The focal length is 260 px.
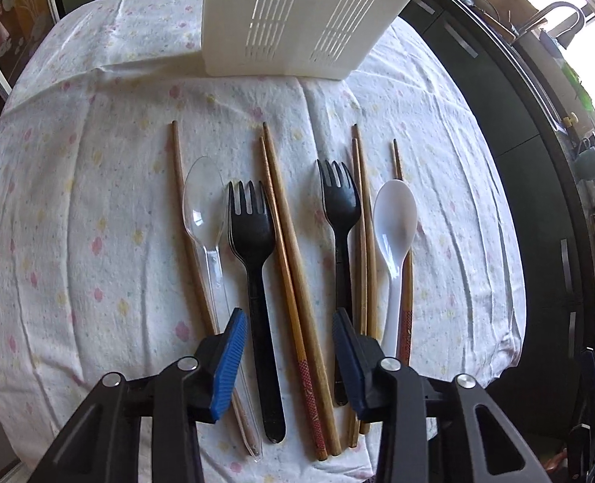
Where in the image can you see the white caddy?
[303, 22]

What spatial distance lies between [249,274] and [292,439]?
114 mm

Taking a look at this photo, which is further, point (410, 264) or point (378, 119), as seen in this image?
point (378, 119)

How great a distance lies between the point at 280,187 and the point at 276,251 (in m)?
0.041

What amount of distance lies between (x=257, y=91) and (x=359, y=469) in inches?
11.91

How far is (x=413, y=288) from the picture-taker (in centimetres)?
18.5

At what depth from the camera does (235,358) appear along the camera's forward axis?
92 millimetres

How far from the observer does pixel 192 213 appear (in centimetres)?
14.7

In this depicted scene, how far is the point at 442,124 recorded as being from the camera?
0.250 m

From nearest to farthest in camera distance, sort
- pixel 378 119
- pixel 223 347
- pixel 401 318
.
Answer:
pixel 223 347 < pixel 401 318 < pixel 378 119

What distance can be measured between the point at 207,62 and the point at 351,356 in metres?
0.210

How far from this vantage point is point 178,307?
0.437 feet

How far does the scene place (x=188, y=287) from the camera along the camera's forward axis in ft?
0.452

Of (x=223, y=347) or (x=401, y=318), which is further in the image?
(x=401, y=318)

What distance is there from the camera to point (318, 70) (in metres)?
0.190

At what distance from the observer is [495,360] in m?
0.204

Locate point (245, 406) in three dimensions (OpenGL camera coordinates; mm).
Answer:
(-31, -99, -131)

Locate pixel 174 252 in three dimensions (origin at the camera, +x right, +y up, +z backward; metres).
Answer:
(-0.071, -0.006, -0.139)
